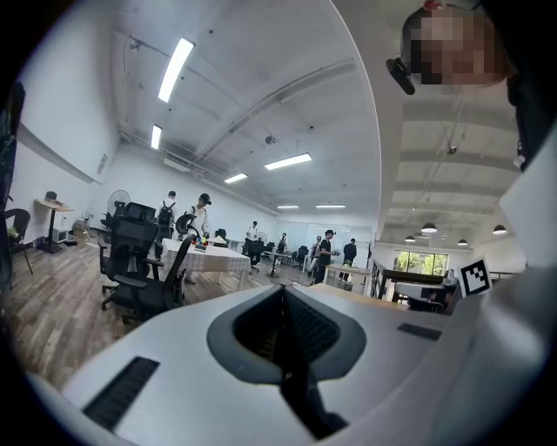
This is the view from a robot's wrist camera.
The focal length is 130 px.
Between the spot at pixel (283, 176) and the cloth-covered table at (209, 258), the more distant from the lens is the spot at pixel (283, 176).
